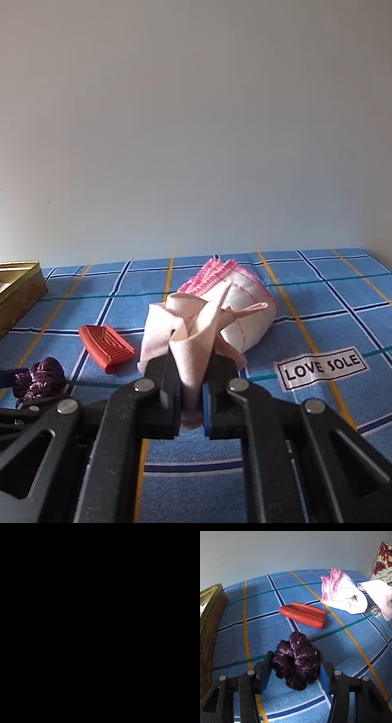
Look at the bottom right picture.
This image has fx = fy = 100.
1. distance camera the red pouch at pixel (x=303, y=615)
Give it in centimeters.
15.4 centimeters
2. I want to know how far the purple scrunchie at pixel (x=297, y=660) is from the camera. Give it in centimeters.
9.5 centimeters
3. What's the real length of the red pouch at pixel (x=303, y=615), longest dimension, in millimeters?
75 millimeters
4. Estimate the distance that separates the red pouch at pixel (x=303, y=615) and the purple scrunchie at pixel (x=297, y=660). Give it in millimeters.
79 millimeters
